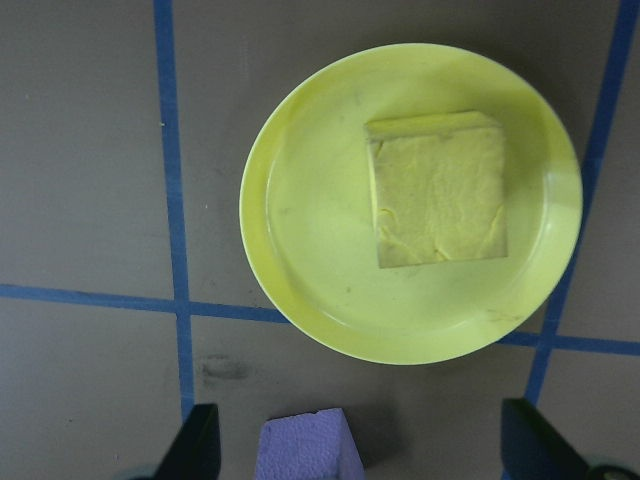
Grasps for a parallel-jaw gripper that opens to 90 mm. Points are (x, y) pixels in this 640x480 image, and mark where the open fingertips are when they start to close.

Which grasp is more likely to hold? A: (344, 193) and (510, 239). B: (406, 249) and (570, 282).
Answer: A

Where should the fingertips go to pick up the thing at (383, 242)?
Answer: [[347, 194], [511, 172]]

